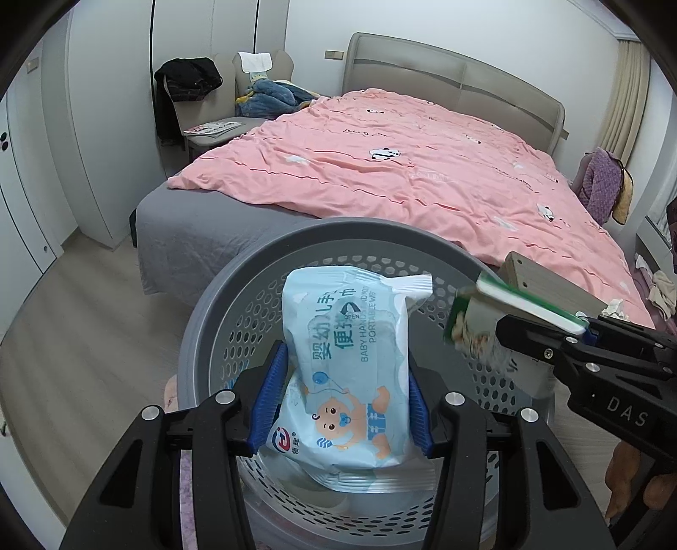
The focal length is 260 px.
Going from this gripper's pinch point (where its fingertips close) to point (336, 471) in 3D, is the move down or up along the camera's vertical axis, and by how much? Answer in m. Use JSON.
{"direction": "down", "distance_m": 0.037}

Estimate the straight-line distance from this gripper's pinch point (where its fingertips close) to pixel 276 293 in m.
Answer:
0.113

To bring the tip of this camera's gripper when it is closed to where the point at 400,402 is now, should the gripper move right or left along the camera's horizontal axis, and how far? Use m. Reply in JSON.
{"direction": "right", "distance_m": 0.022}

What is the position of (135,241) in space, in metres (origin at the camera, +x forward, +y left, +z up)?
(1.038, 1.067, 0.248)

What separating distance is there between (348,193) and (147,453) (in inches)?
21.00

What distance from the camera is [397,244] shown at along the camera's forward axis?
0.240 metres

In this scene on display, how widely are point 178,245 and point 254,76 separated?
1546mm

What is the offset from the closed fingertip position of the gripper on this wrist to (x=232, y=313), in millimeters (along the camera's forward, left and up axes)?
(43, 76, 18)

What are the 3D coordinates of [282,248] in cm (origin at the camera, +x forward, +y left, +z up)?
(20.1, 4.5, 3.2)

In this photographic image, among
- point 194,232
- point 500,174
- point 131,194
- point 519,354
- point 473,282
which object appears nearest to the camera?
point 519,354

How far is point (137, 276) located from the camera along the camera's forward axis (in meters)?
0.933

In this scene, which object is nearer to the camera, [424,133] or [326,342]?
[326,342]

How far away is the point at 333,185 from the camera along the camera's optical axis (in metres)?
0.529

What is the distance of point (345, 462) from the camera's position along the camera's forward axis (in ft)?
0.272

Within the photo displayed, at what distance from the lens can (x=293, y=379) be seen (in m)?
0.104

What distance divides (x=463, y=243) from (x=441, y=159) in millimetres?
445

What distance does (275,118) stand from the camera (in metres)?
1.140

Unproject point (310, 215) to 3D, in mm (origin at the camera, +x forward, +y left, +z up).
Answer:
(496, 57, 144)

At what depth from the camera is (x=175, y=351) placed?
2.481 feet

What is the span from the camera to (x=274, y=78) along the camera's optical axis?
4.403ft

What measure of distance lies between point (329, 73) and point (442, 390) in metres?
2.600

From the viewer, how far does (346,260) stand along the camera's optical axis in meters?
0.249

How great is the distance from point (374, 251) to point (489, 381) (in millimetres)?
171

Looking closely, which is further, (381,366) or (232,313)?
(232,313)

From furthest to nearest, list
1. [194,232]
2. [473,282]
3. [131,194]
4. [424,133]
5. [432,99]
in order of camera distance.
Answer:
1. [432,99]
2. [131,194]
3. [424,133]
4. [194,232]
5. [473,282]

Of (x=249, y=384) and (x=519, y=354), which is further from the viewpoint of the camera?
(x=519, y=354)

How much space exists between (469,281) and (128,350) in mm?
1063
